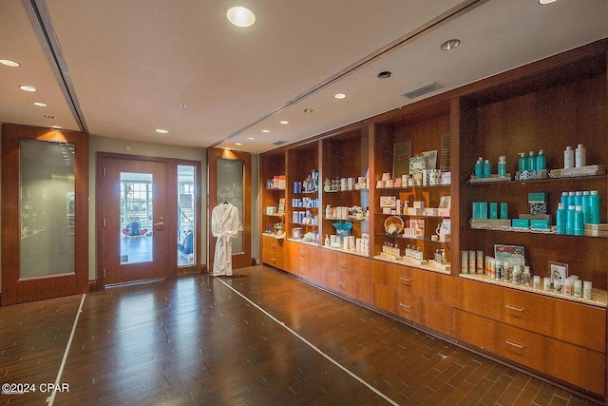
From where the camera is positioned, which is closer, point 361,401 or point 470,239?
point 361,401

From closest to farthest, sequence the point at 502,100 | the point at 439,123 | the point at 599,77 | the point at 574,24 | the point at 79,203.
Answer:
the point at 574,24 < the point at 599,77 < the point at 502,100 < the point at 439,123 < the point at 79,203

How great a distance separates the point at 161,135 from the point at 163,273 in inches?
106

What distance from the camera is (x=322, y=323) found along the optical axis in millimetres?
3273

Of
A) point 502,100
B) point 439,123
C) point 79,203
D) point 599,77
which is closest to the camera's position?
point 599,77

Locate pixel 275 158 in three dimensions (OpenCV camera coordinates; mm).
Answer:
(-712, -1097, 6492)

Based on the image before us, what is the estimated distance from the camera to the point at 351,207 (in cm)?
450

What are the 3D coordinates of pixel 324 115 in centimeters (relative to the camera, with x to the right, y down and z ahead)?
(28, -118, 358)

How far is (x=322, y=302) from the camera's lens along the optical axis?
3.97 meters

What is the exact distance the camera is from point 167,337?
115 inches

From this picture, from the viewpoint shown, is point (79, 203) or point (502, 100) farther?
point (79, 203)

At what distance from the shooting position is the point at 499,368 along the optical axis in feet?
7.88

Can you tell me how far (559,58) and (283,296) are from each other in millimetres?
4126

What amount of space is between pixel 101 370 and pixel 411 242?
3625mm

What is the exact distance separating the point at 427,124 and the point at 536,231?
1.75 meters

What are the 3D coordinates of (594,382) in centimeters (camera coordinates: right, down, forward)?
(216, 134, 197)

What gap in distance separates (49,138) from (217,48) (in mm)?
3959

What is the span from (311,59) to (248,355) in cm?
275

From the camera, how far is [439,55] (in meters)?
2.08

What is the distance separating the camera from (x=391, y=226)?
3.65m

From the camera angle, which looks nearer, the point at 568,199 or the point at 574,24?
the point at 574,24

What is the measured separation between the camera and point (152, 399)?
6.55 feet

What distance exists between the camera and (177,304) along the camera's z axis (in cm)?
386
